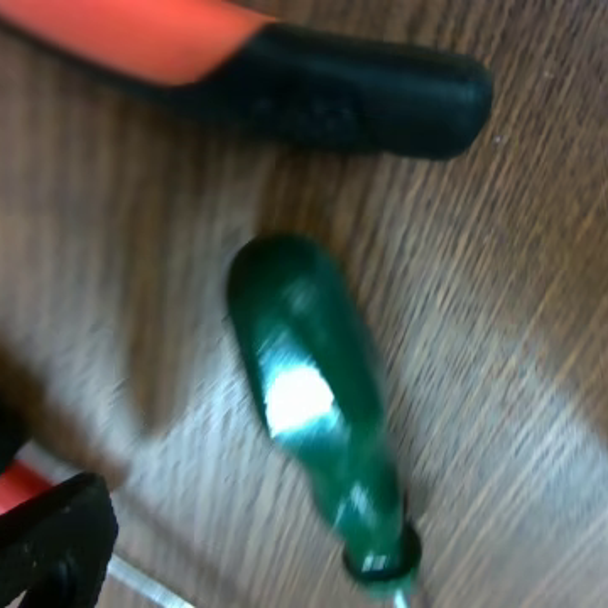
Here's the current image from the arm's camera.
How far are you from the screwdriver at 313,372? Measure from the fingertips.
35mm
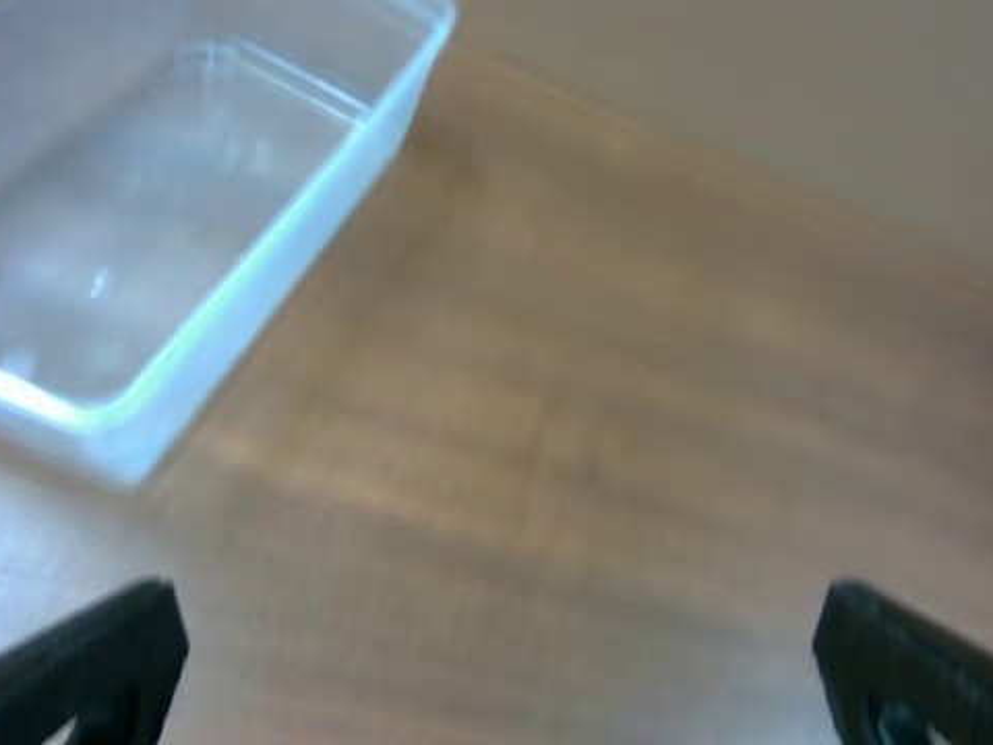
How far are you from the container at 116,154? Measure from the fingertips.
412mm
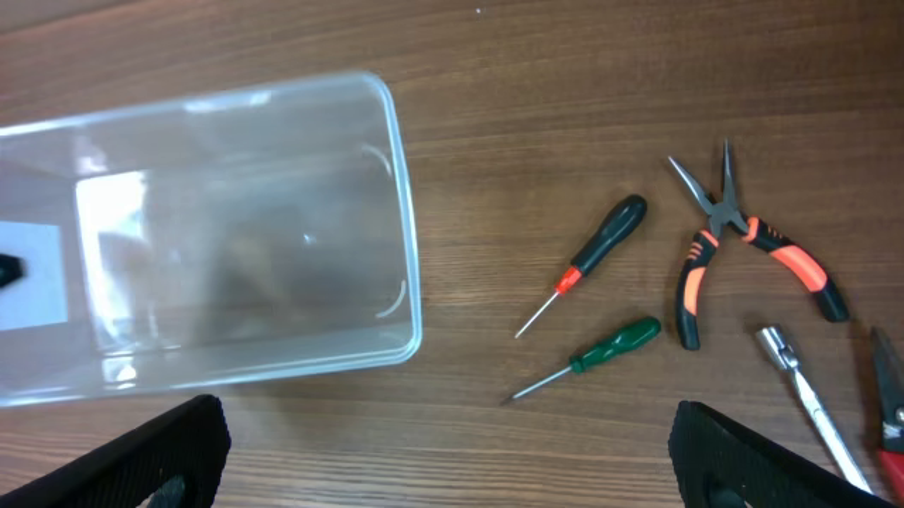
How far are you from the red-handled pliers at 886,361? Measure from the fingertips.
383mm
